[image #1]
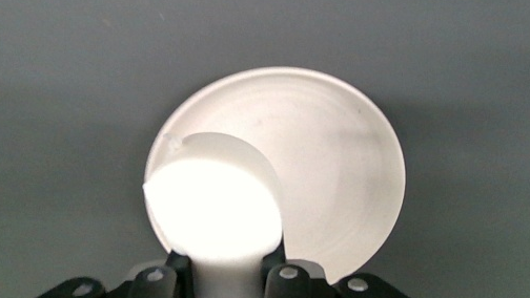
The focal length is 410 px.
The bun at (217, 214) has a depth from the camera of 12.5 centimeters.
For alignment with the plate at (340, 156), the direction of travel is right.
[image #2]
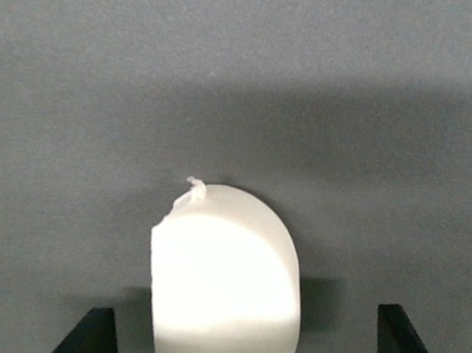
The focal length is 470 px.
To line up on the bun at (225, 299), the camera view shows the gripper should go up.
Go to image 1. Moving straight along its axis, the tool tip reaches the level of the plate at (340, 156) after 16.6 centimeters.
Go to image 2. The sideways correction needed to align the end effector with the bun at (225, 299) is 0.4 centimeters left.
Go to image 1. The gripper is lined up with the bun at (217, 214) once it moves 0.2 centimeters left and 3.3 centimeters up.
